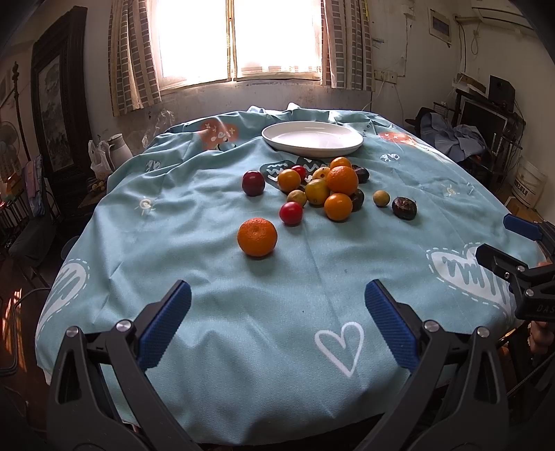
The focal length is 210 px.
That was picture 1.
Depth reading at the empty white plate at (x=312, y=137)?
Roughly 54.3 cm.
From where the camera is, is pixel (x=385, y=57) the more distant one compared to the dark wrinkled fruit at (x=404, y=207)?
yes
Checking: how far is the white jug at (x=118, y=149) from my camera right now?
That's 79.9 cm.
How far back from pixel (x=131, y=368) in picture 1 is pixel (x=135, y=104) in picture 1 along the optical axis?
Pixel (x=135, y=104) in picture 1 is 80.9 cm farther back.
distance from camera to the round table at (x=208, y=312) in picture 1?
18.3 cm or so.
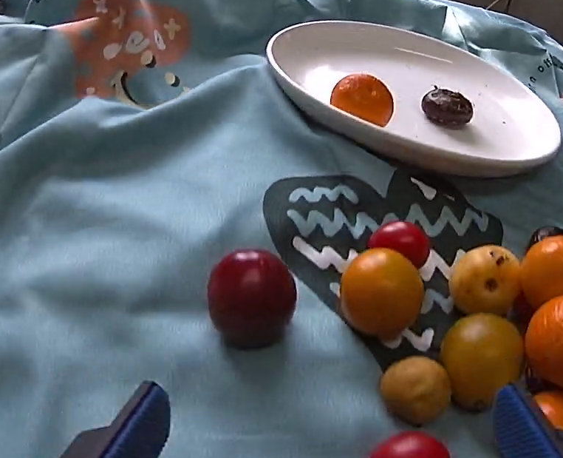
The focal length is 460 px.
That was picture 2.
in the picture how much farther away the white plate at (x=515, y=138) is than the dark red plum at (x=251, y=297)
That's about 17.4 cm.
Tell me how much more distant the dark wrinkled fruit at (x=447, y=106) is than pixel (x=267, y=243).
The gap is 10.2 cm.
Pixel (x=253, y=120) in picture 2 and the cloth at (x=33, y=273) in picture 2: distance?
approx 18.5 cm
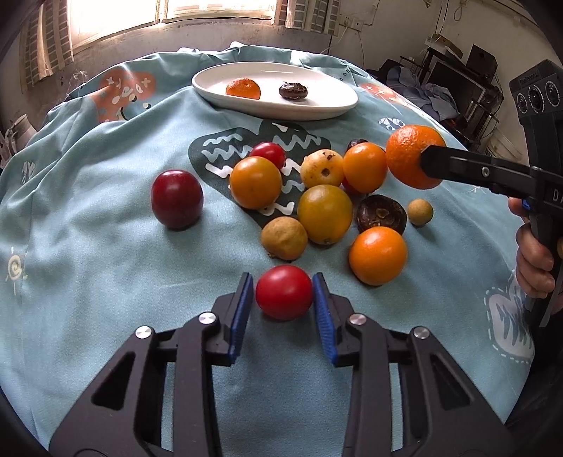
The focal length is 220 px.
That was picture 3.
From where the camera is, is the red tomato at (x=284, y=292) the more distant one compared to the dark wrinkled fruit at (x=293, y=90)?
no
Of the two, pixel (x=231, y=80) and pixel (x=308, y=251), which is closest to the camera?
I'd say pixel (x=308, y=251).
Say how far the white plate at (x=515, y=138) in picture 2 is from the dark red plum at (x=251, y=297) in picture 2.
The distance is about 29.4 cm.
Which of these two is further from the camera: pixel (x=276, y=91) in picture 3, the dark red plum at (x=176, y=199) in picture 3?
Pixel (x=276, y=91) in picture 3 is the more distant one.
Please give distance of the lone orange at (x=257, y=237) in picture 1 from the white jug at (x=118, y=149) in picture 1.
Close to 102.7 cm.
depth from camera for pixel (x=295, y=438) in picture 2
Its depth is about 16.1 cm.
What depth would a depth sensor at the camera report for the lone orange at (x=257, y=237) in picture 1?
The camera is 22.7 cm from the lone orange at (x=257, y=237) in picture 1.
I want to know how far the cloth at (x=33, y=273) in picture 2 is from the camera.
Maybe 19.5 cm.
